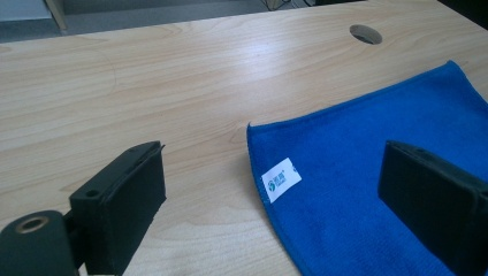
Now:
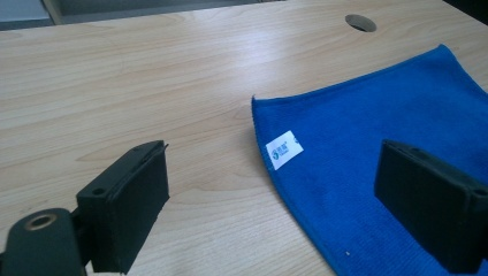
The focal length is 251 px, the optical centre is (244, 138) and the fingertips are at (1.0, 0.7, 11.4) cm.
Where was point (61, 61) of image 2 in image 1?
[51, 78]
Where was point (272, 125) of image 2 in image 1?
[268, 154]
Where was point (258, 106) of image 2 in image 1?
[254, 133]
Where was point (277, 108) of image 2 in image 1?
[275, 134]
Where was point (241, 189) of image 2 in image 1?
[233, 223]
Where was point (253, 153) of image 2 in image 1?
[248, 182]
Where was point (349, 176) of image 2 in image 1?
[349, 209]
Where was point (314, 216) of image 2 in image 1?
[312, 256]
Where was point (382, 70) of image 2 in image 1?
[388, 88]
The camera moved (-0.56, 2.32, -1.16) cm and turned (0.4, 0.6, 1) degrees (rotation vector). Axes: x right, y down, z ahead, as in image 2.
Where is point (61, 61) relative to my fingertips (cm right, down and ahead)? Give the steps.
Match in image 1: (51, 78)
Lens distortion: small
Without the rotation = (51, 78) rotated by (-0.4, -0.6, -1) degrees = (46, 83)
Shift in y = 83 - 61 = 22 px
Pixels from centre = 83 - 138 = -55 px
Depth = (focal length × move down - pixels from centre × move ahead) / shift = (251 × 2.32 - (-55) × (-1.16)) / 22 = (582.32 - 63.8) / 22 = 518.52 / 22 = 23.6 cm
Right of the camera ≈ -17.5 cm
Down from the camera ≈ -7.3 cm
Offset = (right, down, depth) - fingertips = (-17.5, -7.3, 23.6) - (1.0, 0.7, 11.4) = (-18.5, -8.0, 12.2) cm
Would the fingertips close on that exact spot? no
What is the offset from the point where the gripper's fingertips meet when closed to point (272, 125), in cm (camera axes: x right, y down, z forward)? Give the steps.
Match in image 1: (268, 154)
Lens distortion: small
Without the rotation = (268, 154) rotated by (-0.4, -0.6, -1) degrees = (266, 155)
Shift in y = 155 - 125 = 30 px
Pixels from centre = 155 - 138 = 17 px
Depth = (focal length × move down - pixels from centre × move ahead) / shift = (251 × 2.32 - 17 × (-1.16)) / 30 = (582.32 - (-19.72)) / 30 = 602.04 / 30 = 20.1 cm
Right of the camera = (x - centre x) × depth / focal length = (272 - 244) × 20.1 / 251 = 2.2 cm
Down from the camera = (y - centre y) × depth / focal length = (125 - 138) × 20.1 / 251 = -1.0 cm
Offset = (right, down, depth) - fingertips = (2.2, -1.0, 20.1) - (1.0, 0.7, 11.4) = (1.2, -1.7, 8.7) cm
Would the fingertips close on that exact spot? no
